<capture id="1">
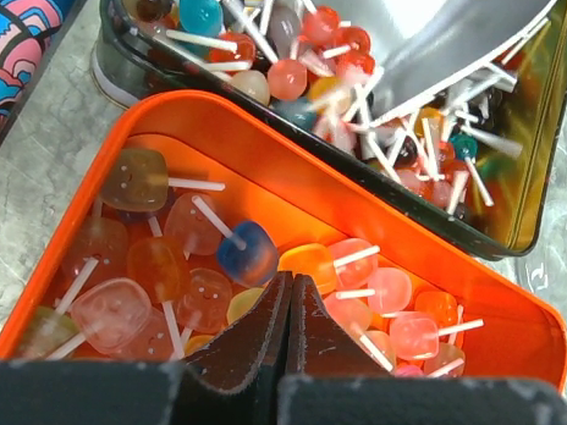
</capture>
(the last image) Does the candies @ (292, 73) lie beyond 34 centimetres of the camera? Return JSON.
{"answer": false}
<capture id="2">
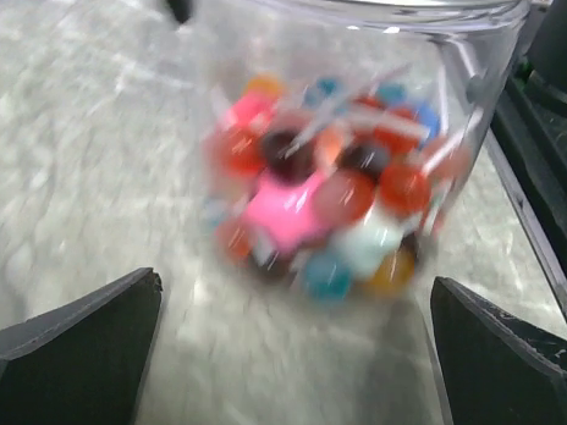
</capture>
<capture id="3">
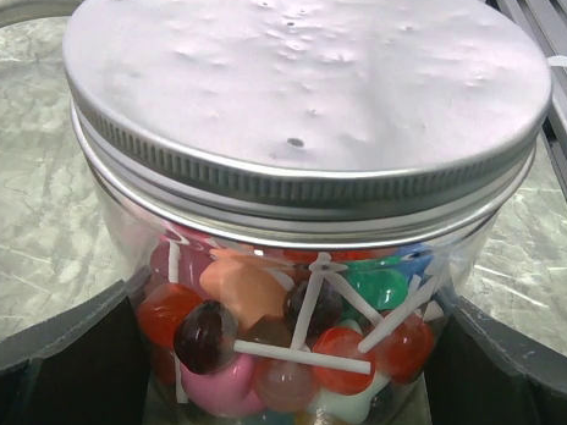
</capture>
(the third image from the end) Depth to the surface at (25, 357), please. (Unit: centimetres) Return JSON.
{"answer_cm": 14.1}
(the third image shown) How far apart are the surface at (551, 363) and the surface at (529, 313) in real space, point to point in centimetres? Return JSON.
{"answer_cm": 9.6}
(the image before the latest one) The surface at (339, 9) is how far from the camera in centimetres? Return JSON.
{"answer_cm": 9.4}
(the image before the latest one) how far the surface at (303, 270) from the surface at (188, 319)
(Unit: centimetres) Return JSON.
{"answer_cm": 4.6}
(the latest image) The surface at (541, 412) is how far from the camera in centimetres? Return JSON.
{"answer_cm": 6.2}
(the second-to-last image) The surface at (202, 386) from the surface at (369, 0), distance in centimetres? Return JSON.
{"answer_cm": 11.1}
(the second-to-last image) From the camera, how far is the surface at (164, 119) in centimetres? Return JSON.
{"answer_cm": 22.0}
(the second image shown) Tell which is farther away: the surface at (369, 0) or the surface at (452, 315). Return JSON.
{"answer": "surface at (452, 315)"}
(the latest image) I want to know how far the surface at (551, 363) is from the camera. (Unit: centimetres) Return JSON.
{"answer_cm": 7.8}
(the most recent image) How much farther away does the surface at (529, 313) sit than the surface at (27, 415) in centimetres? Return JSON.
{"answer_cm": 9.1}
